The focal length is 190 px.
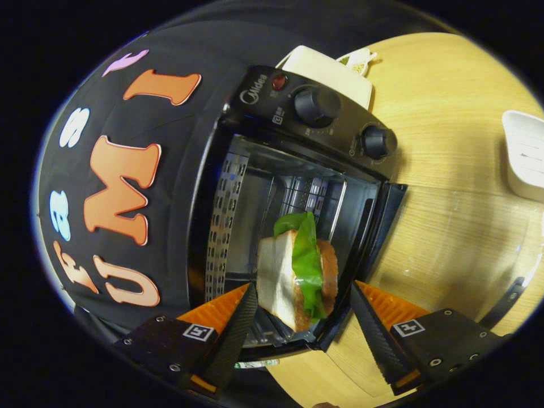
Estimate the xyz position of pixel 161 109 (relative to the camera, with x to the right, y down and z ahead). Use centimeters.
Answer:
(-36.2, -33.8, 42.7)

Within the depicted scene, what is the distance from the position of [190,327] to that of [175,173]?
513mm

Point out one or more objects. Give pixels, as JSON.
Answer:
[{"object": "toaster oven", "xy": [294, 187]}, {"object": "wooden bench", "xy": [442, 91]}, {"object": "sandwich", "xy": [297, 277]}]

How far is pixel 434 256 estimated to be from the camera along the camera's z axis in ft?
0.385

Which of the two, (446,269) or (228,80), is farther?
(228,80)

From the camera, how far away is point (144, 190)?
1.503 feet

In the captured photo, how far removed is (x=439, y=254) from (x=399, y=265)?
50 mm

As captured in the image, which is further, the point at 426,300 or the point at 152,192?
the point at 152,192

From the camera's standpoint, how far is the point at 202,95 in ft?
1.507

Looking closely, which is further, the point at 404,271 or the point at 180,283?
the point at 180,283

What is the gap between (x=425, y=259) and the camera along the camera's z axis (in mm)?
126

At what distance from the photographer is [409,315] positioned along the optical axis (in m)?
0.063

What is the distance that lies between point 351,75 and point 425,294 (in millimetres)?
317

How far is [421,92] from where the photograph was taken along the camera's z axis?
0.471 ft

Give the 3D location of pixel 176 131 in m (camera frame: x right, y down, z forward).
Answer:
(-0.293, -0.245, 0.463)

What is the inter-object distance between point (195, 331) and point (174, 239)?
20.69 inches

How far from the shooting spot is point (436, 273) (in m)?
0.108

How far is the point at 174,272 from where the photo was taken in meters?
0.529
